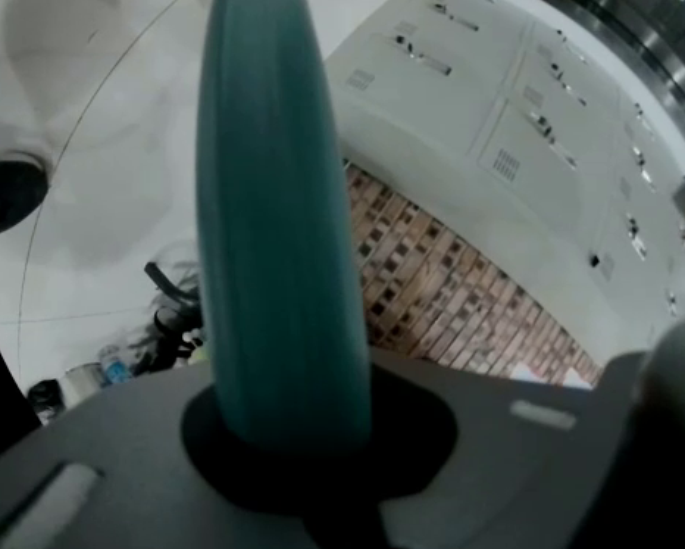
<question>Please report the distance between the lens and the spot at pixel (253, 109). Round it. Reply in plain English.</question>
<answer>Around 5 cm.</answer>
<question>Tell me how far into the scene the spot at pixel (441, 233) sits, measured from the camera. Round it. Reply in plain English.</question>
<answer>About 85 cm.</answer>
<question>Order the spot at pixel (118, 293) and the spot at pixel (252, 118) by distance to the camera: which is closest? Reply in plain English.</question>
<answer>The spot at pixel (252, 118) is in front.</answer>
